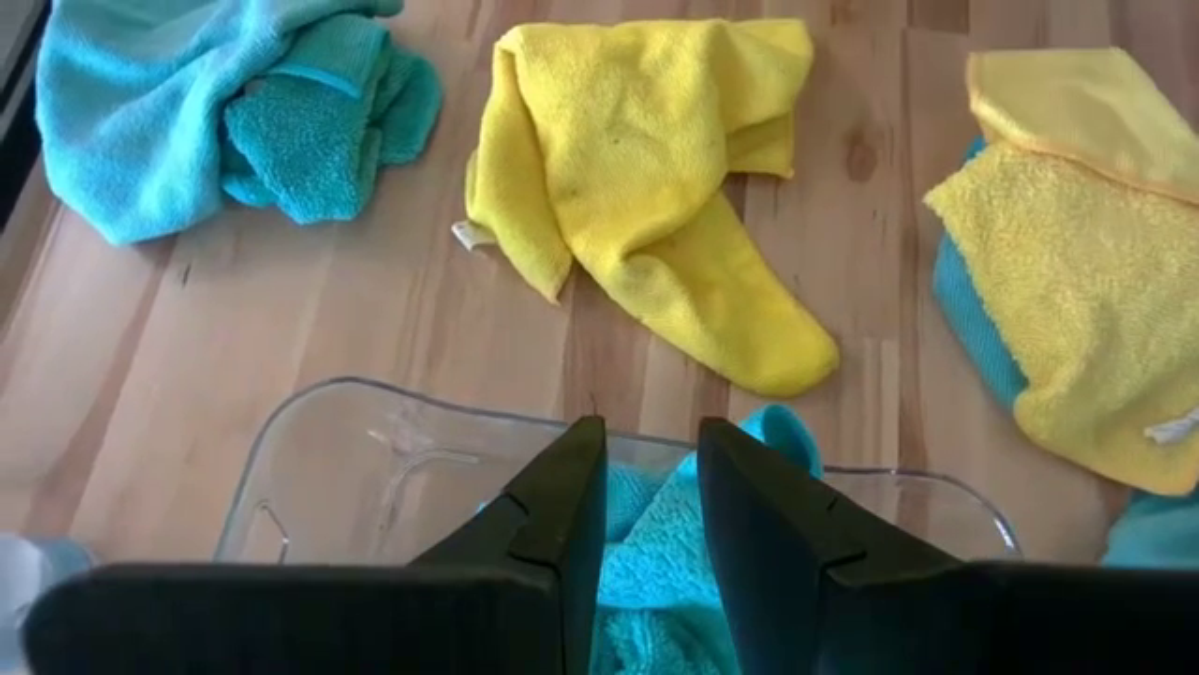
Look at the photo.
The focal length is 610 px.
**Question:** I'm trying to figure out if the teal cloth @ (664, 636) or the yellow towel @ (1068, 212) is closer to the camera. Which?
**Answer:** teal cloth

**Question:** Guess how far the light blue towel @ (147, 62) is from the lens. Use centimetres.
**Answer:** 30.9

**Question:** The teal towel @ (334, 115): how long in centimetres?
**Answer:** 11.8

